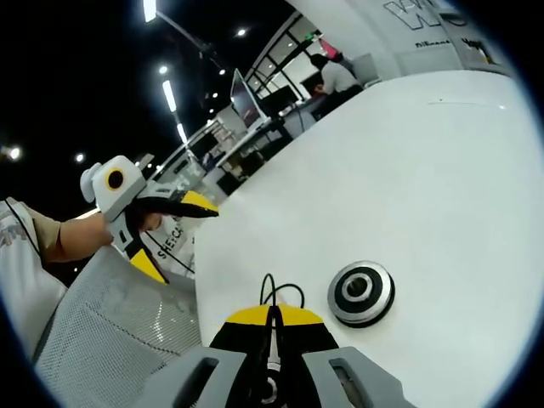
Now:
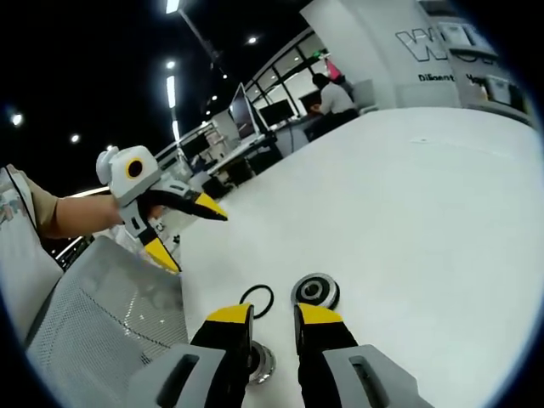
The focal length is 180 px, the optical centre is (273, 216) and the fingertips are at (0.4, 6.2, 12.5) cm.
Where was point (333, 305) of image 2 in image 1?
[388, 306]
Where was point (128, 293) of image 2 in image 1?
[137, 305]
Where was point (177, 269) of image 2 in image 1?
[163, 279]
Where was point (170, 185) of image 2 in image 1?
[156, 190]
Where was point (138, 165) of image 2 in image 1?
[118, 175]
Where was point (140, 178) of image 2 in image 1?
[123, 189]
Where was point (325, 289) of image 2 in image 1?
[376, 285]
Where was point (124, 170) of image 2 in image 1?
[104, 183]
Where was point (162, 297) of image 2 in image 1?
[175, 306]
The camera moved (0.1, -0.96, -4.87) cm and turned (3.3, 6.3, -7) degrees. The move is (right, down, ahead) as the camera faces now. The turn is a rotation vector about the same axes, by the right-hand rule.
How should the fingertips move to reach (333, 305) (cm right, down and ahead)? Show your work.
Same point in image 1: (388, 306)
Lens distortion: too large to triangulate
Estimated depth ≈ 13.3 cm
Right of the camera ≈ 5.0 cm
Down from the camera ≈ 7.5 cm
From the fingertips = (right, down, depth) - fingertips = (5.0, 7.5, 13.3) - (0.4, 6.2, 12.5) = (4.6, 1.3, 0.8) cm
Is that point where the fingertips would close? maybe
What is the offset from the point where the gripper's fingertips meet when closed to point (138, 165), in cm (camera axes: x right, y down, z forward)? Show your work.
Same point in image 1: (118, 175)
Lens distortion: too large to triangulate
Estimated depth ≈ 18.3 cm
Right of the camera ≈ -17.9 cm
Down from the camera ≈ -6.8 cm
From the fingertips = (right, down, depth) - fingertips = (-17.9, -6.8, 18.3) - (0.4, 6.2, 12.5) = (-18.3, -13.0, 5.8) cm
Is that point where the fingertips would close? no
